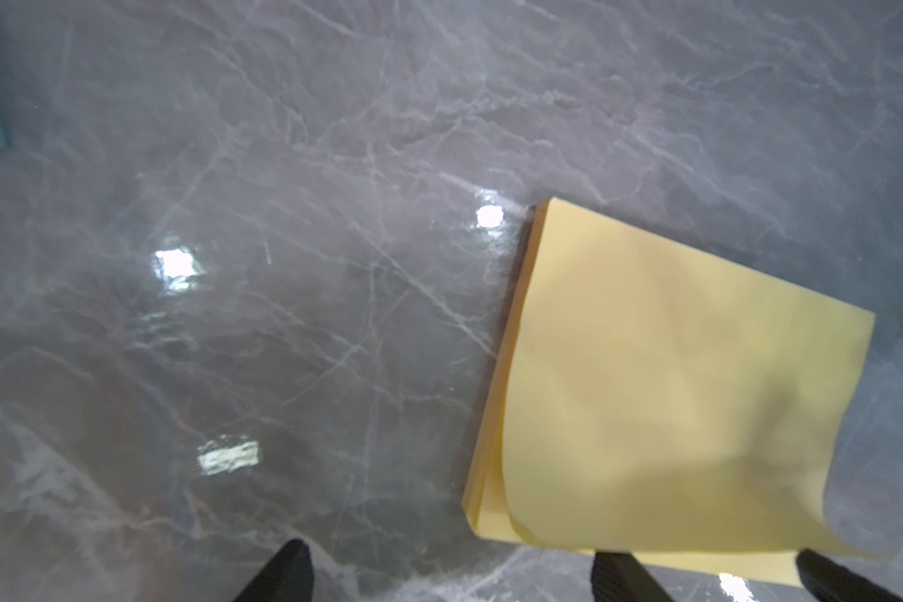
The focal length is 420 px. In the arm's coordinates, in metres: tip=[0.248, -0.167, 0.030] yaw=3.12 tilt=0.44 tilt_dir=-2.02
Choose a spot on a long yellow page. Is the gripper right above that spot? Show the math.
Long yellow page: at (676, 374)
Going straight down, the gripper lands at: (442, 519)
Offset right in the picture ≈ 0.058 m
Offset up in the picture ≈ 0.037 m
Picture right, in the arm's axes = (cos(yaw), sin(yaw)) = (cos(3.12), sin(3.12)) = (-1.000, 0.022)
Picture up, in the arm's axes = (-sin(yaw), cos(yaw)) = (-0.022, -1.000)
Move = offset right · picture right + offset up · picture up = 0.058 · (-1.000, 0.022) + 0.037 · (-0.022, -1.000) = (-0.059, -0.036) m
New position = tip + move = (0.248, -0.167) + (-0.059, -0.036) = (0.189, -0.203) m
Distance to move = √((-0.059)² + (-0.036)²) = 0.069 m
Lined up (within 0.02 m)? 0.069 ≥ 0.02, so no
